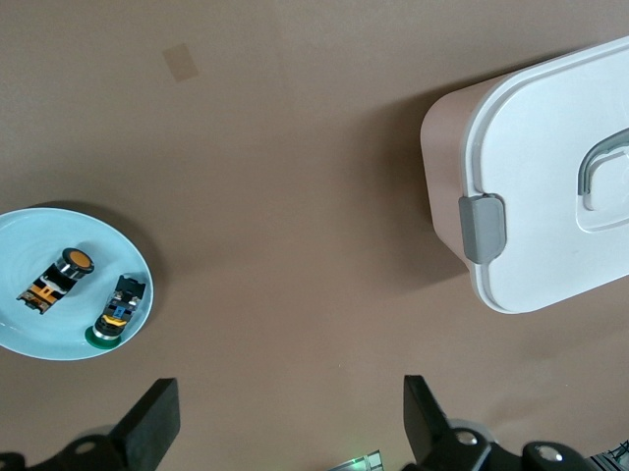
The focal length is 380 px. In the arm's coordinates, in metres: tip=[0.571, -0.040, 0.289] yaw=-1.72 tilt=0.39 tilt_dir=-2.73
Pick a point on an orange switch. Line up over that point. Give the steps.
Orange switch: at (55, 280)
Where the gripper would land: (251, 193)
Offset right in the picture ≈ -0.204 m
Offset up in the picture ≈ -0.062 m
Picture right, in the arm's axes = (cos(yaw), sin(yaw)) = (cos(-1.72), sin(-1.72)) = (-0.149, -0.989)
Picture up, in the arm's axes = (-sin(yaw), cos(yaw)) = (0.989, -0.149)
Move = offset right * picture right + offset up * picture up = -0.204 * (-0.149, -0.989) + (-0.062) * (0.989, -0.149) = (-0.031, 0.211) m
Goal = tip + move = (0.571, -0.040) + (-0.031, 0.211) = (0.540, 0.171) m
Distance to move = sqrt((-0.031)^2 + 0.211^2) = 0.213 m
Already lined up (within 0.02 m)? 0.213 >= 0.02, so no
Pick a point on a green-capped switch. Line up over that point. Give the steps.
Green-capped switch: at (116, 312)
Where the gripper would land: (251, 193)
Offset right in the picture ≈ -0.157 m
Offset up in the picture ≈ -0.110 m
Picture right, in the arm's axes = (cos(yaw), sin(yaw)) = (cos(-1.72), sin(-1.72)) = (-0.149, -0.989)
Picture up, in the arm's axes = (-sin(yaw), cos(yaw)) = (0.989, -0.149)
Move = offset right * picture right + offset up * picture up = -0.157 * (-0.149, -0.989) + (-0.110) * (0.989, -0.149) = (-0.085, 0.172) m
Goal = tip + move = (0.571, -0.040) + (-0.085, 0.172) = (0.486, 0.132) m
Distance to move = sqrt((-0.085)^2 + 0.172^2) = 0.192 m
Already lined up (within 0.02 m)? 0.192 >= 0.02, so no
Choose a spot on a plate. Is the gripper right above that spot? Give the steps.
Plate: at (39, 337)
Where the gripper would land: (251, 193)
Offset right in the picture ≈ -0.257 m
Offset up in the picture ≈ -0.149 m
Picture right, in the arm's axes = (cos(yaw), sin(yaw)) = (cos(-1.72), sin(-1.72)) = (-0.149, -0.989)
Picture up, in the arm's axes = (-sin(yaw), cos(yaw)) = (0.989, -0.149)
Move = offset right * picture right + offset up * picture up = -0.257 * (-0.149, -0.989) + (-0.149) * (0.989, -0.149) = (-0.109, 0.276) m
Goal = tip + move = (0.571, -0.040) + (-0.109, 0.276) = (0.462, 0.236) m
Distance to move = sqrt((-0.109)^2 + 0.276^2) = 0.297 m
Lined up (within 0.02 m)? 0.297 >= 0.02, so no
